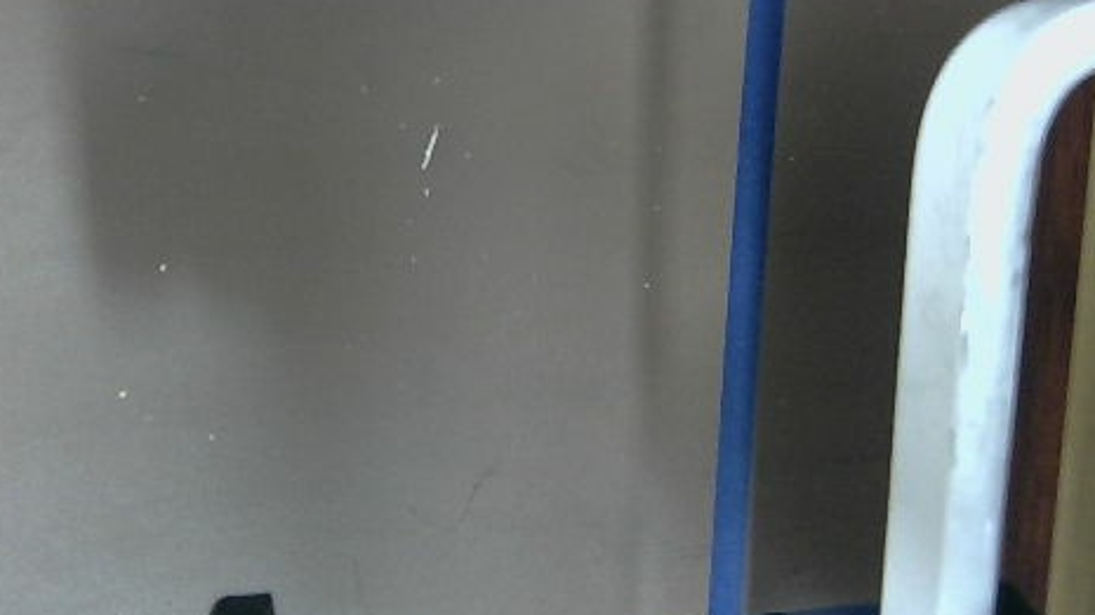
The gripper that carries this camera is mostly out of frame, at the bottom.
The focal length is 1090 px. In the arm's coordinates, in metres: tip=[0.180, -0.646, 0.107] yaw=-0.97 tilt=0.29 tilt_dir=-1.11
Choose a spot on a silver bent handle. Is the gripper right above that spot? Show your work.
Silver bent handle: at (999, 88)
Spot straight below the gripper: (443, 395)
Offset right in the picture ≈ 0.038 m
Offset up in the picture ≈ 0.076 m
Picture right, in the arm's axes = (cos(yaw), sin(yaw)) = (cos(-0.97), sin(-0.97)) = (0.565, -0.825)
Picture up, in the arm's axes = (-sin(yaw), cos(yaw)) = (0.825, 0.565)
Move = offset right × picture right + offset up × picture up = 0.038 × (0.565, -0.825) + 0.076 × (0.825, 0.565) = (0.084, 0.012) m
New position = tip + move = (0.180, -0.646) + (0.084, 0.012) = (0.264, -0.634) m
Length of the move = √(0.084² + 0.012²) = 0.085 m
Lined up (within 0.02 m)? 0.085 ≥ 0.02, so no
